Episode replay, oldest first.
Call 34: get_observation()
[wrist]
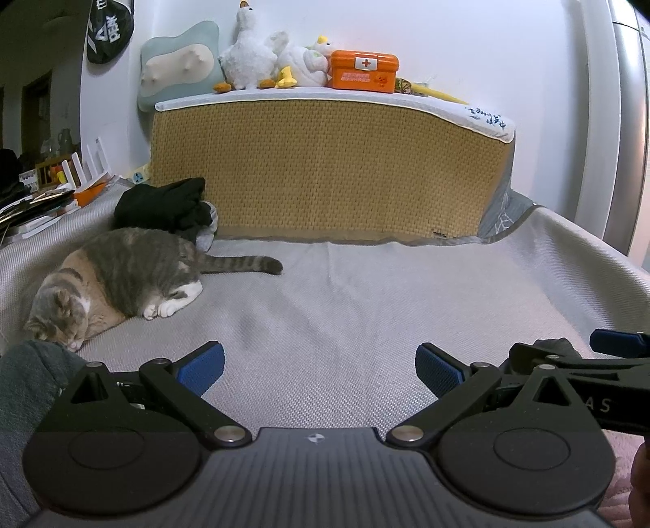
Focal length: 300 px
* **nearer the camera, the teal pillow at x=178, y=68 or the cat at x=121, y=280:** the cat
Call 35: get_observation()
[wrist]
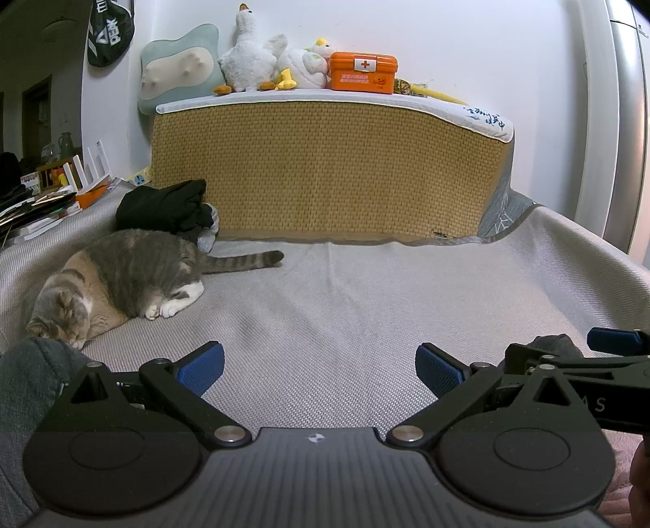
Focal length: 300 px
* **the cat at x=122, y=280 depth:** 0.47 metres
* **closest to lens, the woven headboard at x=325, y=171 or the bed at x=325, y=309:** the bed
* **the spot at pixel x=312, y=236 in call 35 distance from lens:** 0.85 metres
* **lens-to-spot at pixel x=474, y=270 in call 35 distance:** 0.71 metres
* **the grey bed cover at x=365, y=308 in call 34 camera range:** 0.57 metres
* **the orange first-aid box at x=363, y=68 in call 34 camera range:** 0.71 metres
